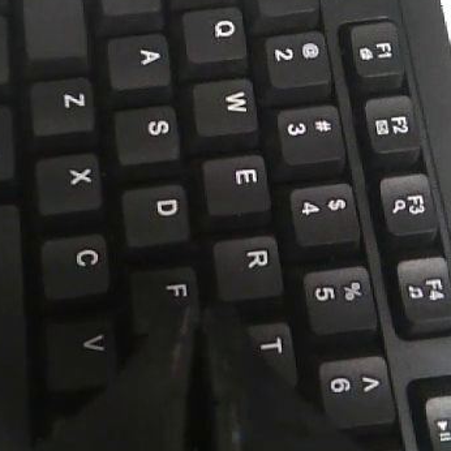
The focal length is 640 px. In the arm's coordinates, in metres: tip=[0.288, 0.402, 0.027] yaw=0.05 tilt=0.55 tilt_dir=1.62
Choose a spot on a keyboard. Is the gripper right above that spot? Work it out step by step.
Keyboard: pixel (140, 115)
Spot straight below the gripper: (194, 381)
Error right in the image ≈ -0.014 m
Error up in the image ≈ 0.060 m
Image right, in the arm's axes = (cos(yaw), sin(yaw)) = (cos(0.05), sin(0.05)) = (0.999, 0.050)
Image up, in the arm's axes = (-sin(yaw), cos(yaw)) = (-0.050, 0.999)
Move = error right × image right + error up × image up = -0.014 × (0.999, 0.050) + 0.060 × (-0.050, 0.999) = (-0.017, 0.059) m
New position = tip + move = (0.288, 0.402) + (-0.017, 0.059) = (0.271, 0.461) m
Distance to move = √((-0.017)² + 0.059²) = 0.061 m
Lined up (within 0.02 m)? 0.061 ≥ 0.02, so no
